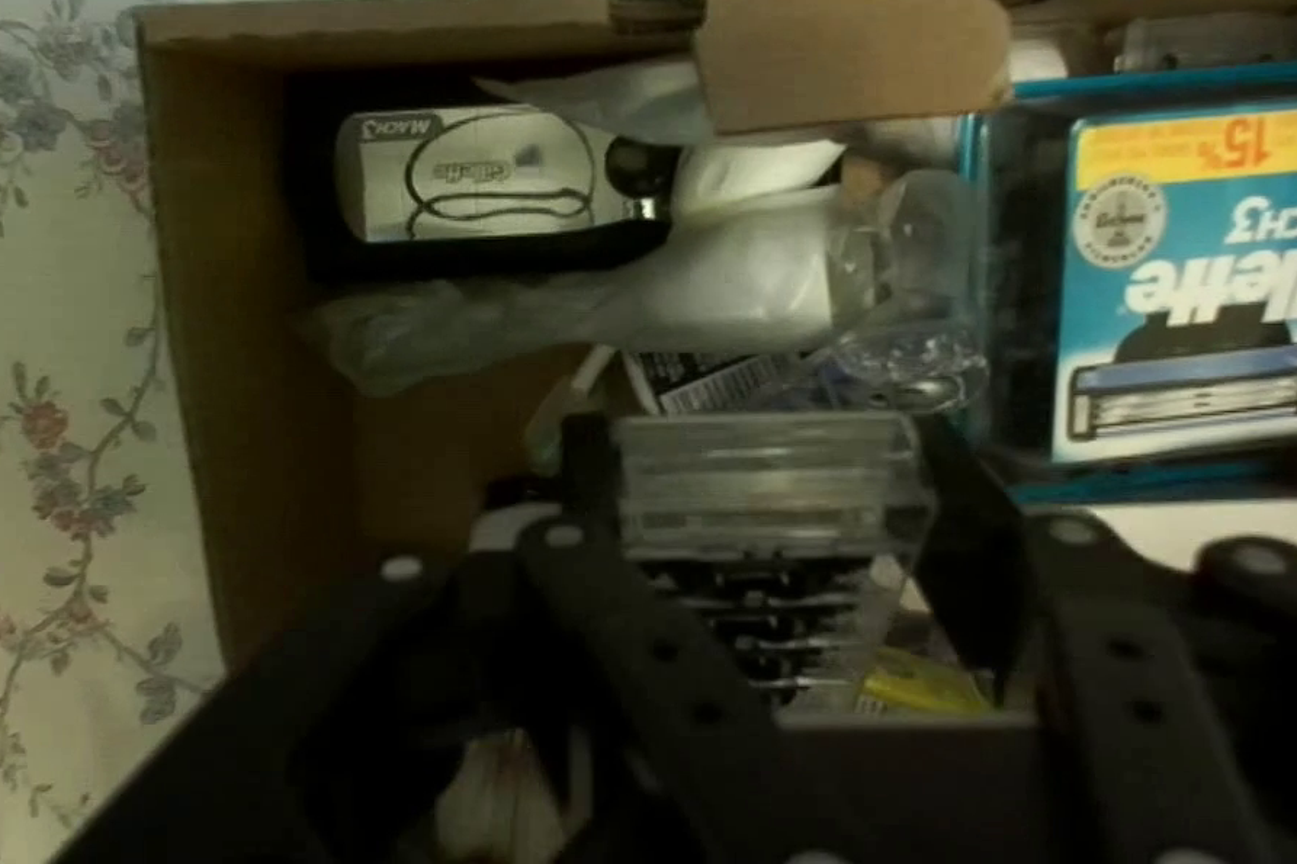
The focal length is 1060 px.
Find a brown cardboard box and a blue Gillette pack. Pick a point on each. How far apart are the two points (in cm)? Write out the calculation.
Brown cardboard box: pixel (339, 477), depth: about 31.2 cm
Blue Gillette pack: pixel (1210, 324), depth: about 24.2 cm
Offset in the image plane: about 21.7 cm
Depth offset = 31.2 - 24.2 = 7.0 cm
Distance = sqrt(offset in the image plane^2 + depth offset^2) = sqrt(21.7^2 + 7.0^2) = 22.8 cm
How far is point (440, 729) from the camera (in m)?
0.117
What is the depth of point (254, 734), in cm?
9.0
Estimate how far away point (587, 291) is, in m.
0.255
